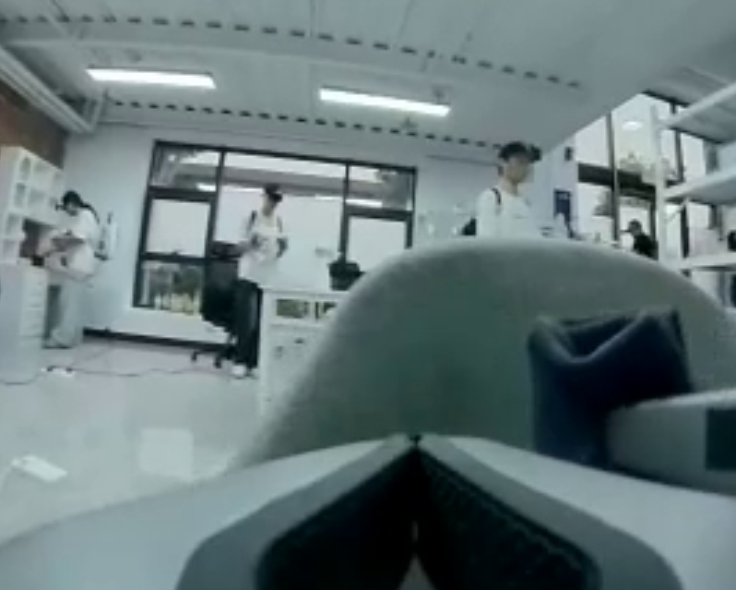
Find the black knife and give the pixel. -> Not found.
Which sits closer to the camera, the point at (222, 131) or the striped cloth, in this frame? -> Not in frame.
nearer the camera? the point at (621, 56) or the cloth -> The cloth.
